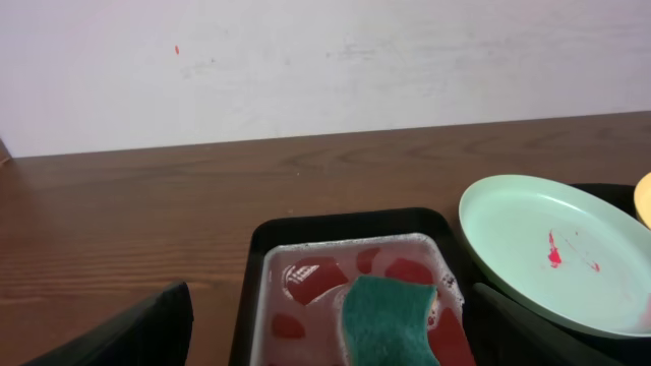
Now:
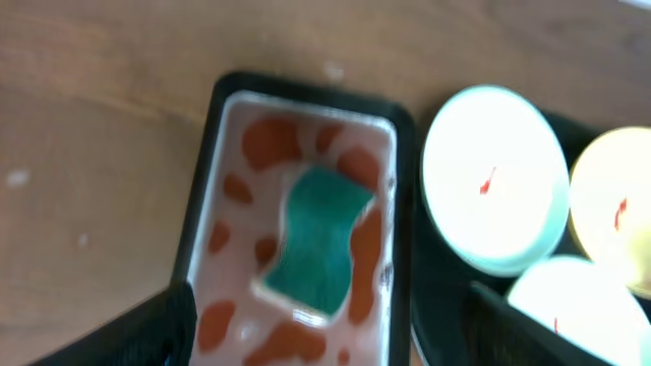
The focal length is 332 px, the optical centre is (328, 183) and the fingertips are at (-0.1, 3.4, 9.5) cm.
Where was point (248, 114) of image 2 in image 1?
[287, 259]
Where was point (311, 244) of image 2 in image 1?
[382, 351]
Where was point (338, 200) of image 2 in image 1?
[396, 298]
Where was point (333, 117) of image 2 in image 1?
[366, 243]
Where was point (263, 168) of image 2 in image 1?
[311, 299]
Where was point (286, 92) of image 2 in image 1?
[317, 236]
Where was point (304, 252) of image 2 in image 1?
[377, 362]
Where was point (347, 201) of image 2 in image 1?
[406, 296]
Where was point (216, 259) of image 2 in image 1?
out of view
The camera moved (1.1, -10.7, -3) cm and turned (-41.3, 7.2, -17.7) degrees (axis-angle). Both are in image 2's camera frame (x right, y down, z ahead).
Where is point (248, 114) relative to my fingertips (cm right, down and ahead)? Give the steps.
In image 1: (287, 259)
Lens distortion: small
With the camera's turn undone = (287, 259) rotated by (41.3, -7.2, 17.7) degrees = (252, -22)
Parallax in y = -22 - 114 = -136 px
Pixels from centre = -22 - 183 = -205 px
Depth = (focal length * move down - pixels from centre * move ahead) / parallax = (332 * (-10.7) - (-205) * (-3)) / (-136) = (-3552.4 - 615) / (-136) = -4167.4 / (-136) = 30.6 cm
Right of the camera = (x - centre x) * depth / focal length = (248 - 328) * 30.6 / 332 = -7.4 cm
Down from the camera = (y - centre y) * depth / focal length = (114 - 183) * 30.6 / 332 = -6.4 cm
From the fingertips = (right, down, depth) - fingertips = (-7.4, -6.4, 30.6) - (-0.1, 3.4, 9.5) = (-7.3, -9.8, 21.1) cm
Is that point where the fingertips would close? no
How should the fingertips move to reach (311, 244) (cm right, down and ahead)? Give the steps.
In image 1: (382, 351)
Lens distortion: small
With the camera's turn undone = (382, 351) rotated by (41.3, -7.2, 17.7) degrees = (323, 102)
Parallax in y = 102 - 244 = -142 px
Pixels from centre = 102 - 183 = -81 px
Depth = (focal length * move down - pixels from centre * move ahead) / parallax = (332 * (-10.7) - (-81) * (-3)) / (-142) = (-3552.4 - 243) / (-142) = -3795.4 / (-142) = 26.7 cm
Right of the camera = (x - centre x) * depth / focal length = (311 - 328) * 26.7 / 332 = -1.4 cm
Down from the camera = (y - centre y) * depth / focal length = (244 - 183) * 26.7 / 332 = 4.9 cm
From the fingertips = (right, down, depth) - fingertips = (-1.4, 4.9, 26.7) - (-0.1, 3.4, 9.5) = (-1.3, 1.5, 17.2) cm
Is that point where the fingertips would close? no
